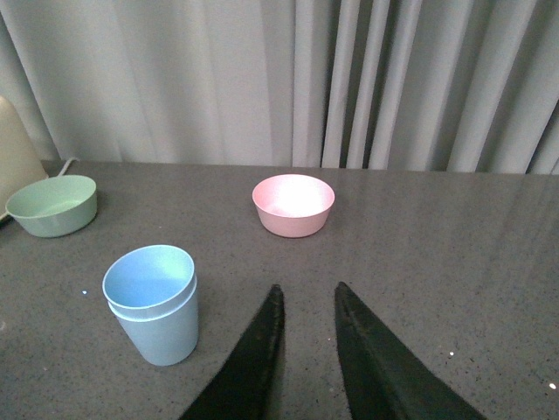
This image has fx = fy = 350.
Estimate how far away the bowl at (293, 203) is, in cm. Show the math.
Physical size ~ 11.2 cm
Opposite edges: (256, 206), (331, 206)
Apparent size = 331 - 256 = 75 px
Depth = focal length * physical size / apparent size = 350 * 11.2 / 75 = 52.3 cm
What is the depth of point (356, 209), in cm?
56.4
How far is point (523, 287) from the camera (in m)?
0.416
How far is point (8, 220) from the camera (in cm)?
53.9
